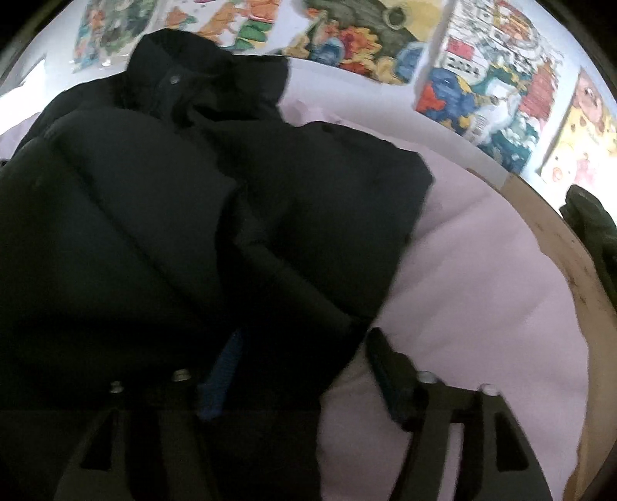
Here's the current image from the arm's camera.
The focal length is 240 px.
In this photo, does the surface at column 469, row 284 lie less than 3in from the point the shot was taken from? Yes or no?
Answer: no
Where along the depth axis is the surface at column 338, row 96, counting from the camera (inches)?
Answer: 12.8in
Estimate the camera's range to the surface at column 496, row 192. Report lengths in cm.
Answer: 17.7cm
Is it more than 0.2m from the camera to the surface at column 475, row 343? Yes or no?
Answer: no
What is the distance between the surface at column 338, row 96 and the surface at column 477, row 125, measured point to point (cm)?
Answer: 26.0cm
